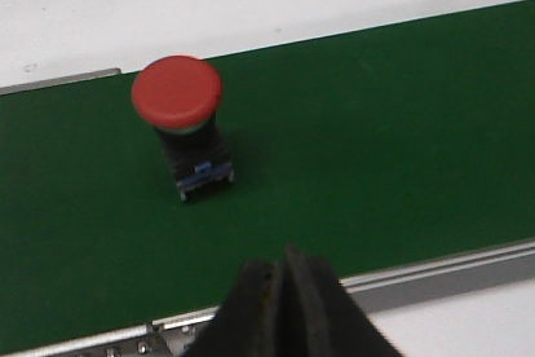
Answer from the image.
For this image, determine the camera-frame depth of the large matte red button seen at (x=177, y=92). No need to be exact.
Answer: That's 0.26 m.
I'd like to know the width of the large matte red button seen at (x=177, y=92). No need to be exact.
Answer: Roughly 0.04 m.
